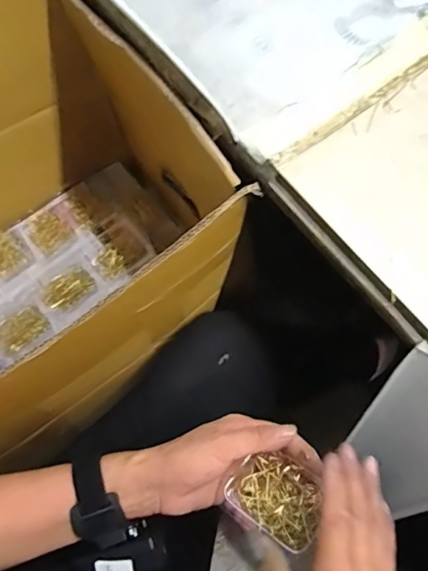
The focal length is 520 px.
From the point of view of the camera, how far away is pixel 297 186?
442 mm

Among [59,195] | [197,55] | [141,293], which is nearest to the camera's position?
[141,293]

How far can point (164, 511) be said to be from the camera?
38.6cm

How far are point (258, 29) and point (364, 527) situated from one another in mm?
434

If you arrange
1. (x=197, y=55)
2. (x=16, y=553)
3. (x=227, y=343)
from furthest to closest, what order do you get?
(x=227, y=343) > (x=197, y=55) > (x=16, y=553)

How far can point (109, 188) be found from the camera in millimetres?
826

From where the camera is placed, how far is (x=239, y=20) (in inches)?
19.91

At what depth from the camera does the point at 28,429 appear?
0.53 m

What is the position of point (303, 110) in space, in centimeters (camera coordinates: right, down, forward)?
(8.0, -14.8, 46.6)

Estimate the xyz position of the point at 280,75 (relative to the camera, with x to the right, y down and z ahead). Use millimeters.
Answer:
(61, -180, 479)

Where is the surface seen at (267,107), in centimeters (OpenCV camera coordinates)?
(4.8, -15.1, 46.9)

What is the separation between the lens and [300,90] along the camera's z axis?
18.57 inches

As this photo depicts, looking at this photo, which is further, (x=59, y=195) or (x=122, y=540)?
(x=59, y=195)

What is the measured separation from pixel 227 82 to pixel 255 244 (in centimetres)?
23.1

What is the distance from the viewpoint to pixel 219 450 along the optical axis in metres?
0.37

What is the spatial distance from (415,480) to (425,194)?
235mm

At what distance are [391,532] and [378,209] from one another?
25.3cm

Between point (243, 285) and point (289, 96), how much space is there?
0.27m

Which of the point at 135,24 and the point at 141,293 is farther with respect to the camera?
the point at 135,24

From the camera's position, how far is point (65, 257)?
0.79 metres

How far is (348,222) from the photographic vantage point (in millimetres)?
420

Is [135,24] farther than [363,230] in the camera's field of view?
Yes

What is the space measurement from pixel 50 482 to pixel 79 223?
491 mm
